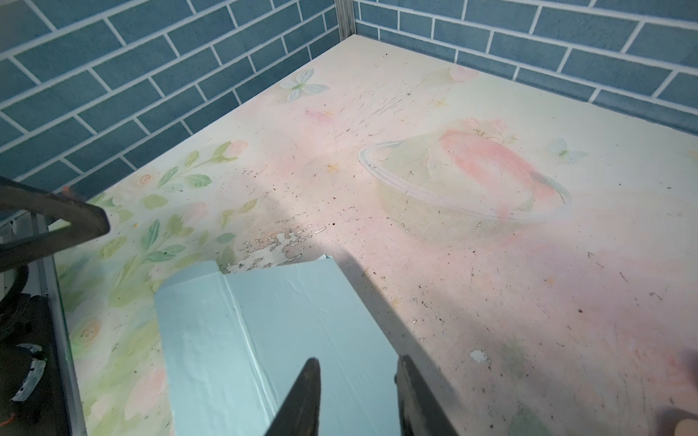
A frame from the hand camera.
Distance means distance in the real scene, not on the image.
| distance from the spot at column 182, row 252 to the spot at column 644, row 364 | 50 cm |
| lens-to-spot at column 644, row 364 distance | 21 cm |
| the spot at column 73, row 314 depth (from camera) | 31 cm |
| sensor-to-spot at column 252, row 44 distance | 53 cm |
| distance from camera to the spot at column 183, row 391 | 13 cm |
| measured distance the spot at column 183, row 391 to the spot at column 252, row 44 | 62 cm |
| estimated depth of the spot at column 77, row 53 | 38 cm |
